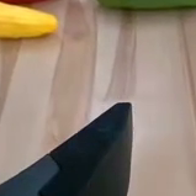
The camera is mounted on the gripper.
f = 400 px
[request] What's the length of the vector from the spot at (120, 59) to the spot at (120, 177)? (Unit: cm)
[reply] ~34.9 cm
[request] What depth would a depth sensor at the camera report for the spot at (94, 155)? (Unit: cm)
[reply] ~7.7 cm
[request] how far the spot at (94, 132) from the spot at (81, 147)
(Unit: cm)
[reply] ~0.8 cm
[request] Please report how much more distance separates the camera from the spot at (120, 59) than from the spot at (123, 190). (Unit: cm)
[reply] ~33.8 cm
[request] Please tell me the depth of the spot at (81, 147) as seen from the camera. (Unit: cm)
[reply] ~8.2 cm
[request] camera to the spot at (94, 132) distance pls
(Unit: cm)
[reply] ~8.8 cm
